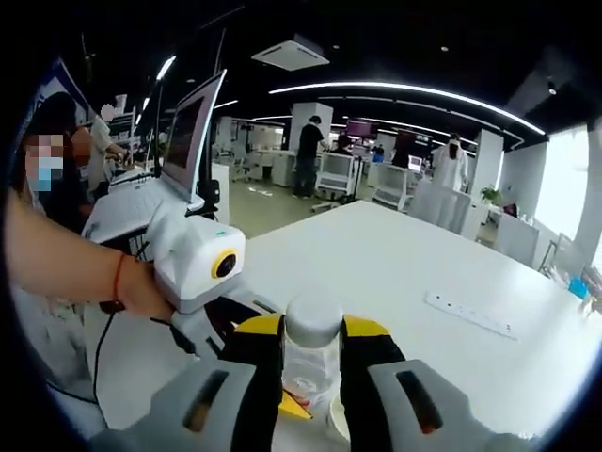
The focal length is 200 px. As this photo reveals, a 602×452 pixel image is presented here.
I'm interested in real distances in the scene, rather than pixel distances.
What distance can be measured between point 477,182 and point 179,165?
5.576 meters

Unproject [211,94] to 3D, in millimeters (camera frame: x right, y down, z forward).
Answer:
(-172, -235, 255)

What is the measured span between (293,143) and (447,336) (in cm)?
538.9

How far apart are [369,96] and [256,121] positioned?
3224 millimetres

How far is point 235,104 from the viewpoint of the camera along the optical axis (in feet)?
14.851

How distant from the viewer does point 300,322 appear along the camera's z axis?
3.81 inches

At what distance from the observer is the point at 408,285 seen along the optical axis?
40.2 cm

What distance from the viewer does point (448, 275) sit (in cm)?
44.6

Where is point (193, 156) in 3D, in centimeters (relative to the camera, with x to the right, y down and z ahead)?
(-20.3, -12.7, 28.7)

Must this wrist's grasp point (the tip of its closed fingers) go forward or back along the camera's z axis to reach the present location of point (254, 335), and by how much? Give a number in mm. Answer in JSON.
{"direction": "back", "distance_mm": 50}

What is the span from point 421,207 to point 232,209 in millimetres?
2354

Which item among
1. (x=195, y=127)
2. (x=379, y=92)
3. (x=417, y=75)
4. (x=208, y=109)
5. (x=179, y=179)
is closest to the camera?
(x=208, y=109)

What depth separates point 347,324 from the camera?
0.094 meters

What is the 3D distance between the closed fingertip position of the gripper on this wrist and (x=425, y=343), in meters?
0.264

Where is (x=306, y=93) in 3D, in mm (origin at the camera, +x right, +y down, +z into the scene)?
(-102, -3735, 4550)

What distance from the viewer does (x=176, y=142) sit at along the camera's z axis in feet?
1.211

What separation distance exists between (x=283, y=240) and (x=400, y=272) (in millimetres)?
317

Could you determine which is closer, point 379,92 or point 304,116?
point 379,92

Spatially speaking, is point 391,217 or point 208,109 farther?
point 391,217

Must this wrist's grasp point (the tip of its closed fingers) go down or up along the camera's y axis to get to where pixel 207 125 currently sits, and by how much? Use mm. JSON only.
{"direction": "up", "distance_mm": 225}

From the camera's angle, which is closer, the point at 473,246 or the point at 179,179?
the point at 179,179

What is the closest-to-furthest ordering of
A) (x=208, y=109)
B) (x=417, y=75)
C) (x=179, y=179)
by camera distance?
1. (x=208, y=109)
2. (x=179, y=179)
3. (x=417, y=75)

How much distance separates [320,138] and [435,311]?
3222 millimetres

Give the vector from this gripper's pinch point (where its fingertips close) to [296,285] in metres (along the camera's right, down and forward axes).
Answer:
(-0.037, 0.055, 0.250)

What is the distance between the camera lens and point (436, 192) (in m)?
1.194

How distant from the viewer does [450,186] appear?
197.8 centimetres

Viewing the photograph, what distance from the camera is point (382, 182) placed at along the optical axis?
8.085 ft
